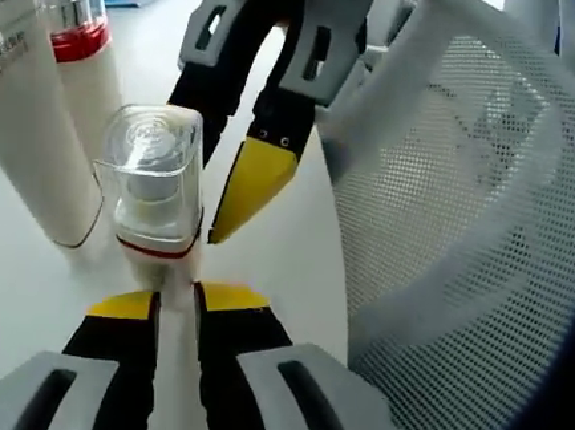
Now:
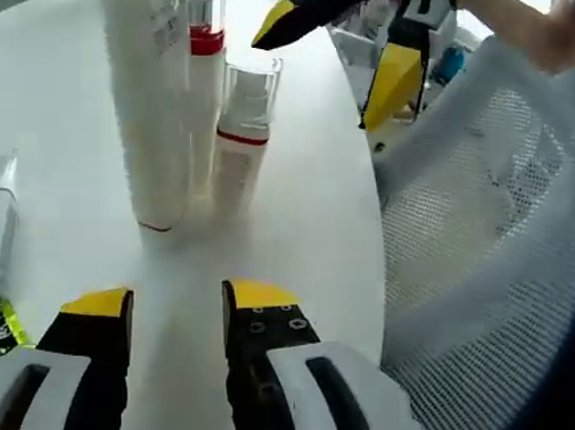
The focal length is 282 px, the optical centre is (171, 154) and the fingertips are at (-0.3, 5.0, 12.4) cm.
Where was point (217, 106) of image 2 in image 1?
[108, 102]
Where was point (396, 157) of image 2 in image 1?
[346, 127]
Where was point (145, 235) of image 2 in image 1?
[65, 252]
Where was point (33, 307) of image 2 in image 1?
out of view
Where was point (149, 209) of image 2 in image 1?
[54, 227]
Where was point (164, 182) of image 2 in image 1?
[57, 198]
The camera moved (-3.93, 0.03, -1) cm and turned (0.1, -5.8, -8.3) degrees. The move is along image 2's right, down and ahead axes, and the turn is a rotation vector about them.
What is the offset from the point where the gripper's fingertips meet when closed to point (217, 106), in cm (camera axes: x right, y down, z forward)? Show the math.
Match in image 1: (108, 102)
Lens distortion: small
With the camera's turn undone = (108, 102) rotated by (-0.1, 5.8, 8.3) degrees = (145, 97)
Shift in x = 145 - 217 = -72 px
Pixels from centre = 145 - 171 = -26 px
Depth = (focal length · move right - pixels from centre · move ahead) / shift = (282 · (-3.93) - (-26) · (-1)) / (-72) = (-1108.26 - 26) / (-72) = -1134.26 / (-72) = 15.8 cm
Right of the camera = (x - centre x) · depth / focal length = (217 - 171) · 15.8 / 282 = 2.6 cm
Down from the camera = (y - centre y) · depth / focal length = (106 - 154) · 15.8 / 282 = -2.7 cm
Offset = (right, down, depth) - fingertips = (2.6, -2.7, 15.8) - (-0.3, 5.0, 12.4) = (2.9, -7.7, 3.4) cm
Would closing now pinch that exact spot? no
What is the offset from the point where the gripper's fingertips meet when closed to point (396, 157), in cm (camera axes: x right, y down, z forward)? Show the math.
Match in image 1: (346, 127)
Lens distortion: too large to triangulate
Depth by eye ≈ 21.6 cm
Right of the camera ≈ 22.5 cm
Down from the camera ≈ 0.3 cm
Offset = (right, down, depth) - fingertips = (22.5, 0.3, 21.6) - (-0.3, 5.0, 12.4) = (22.8, -4.7, 9.2) cm
Would closing now pinch that exact spot? no
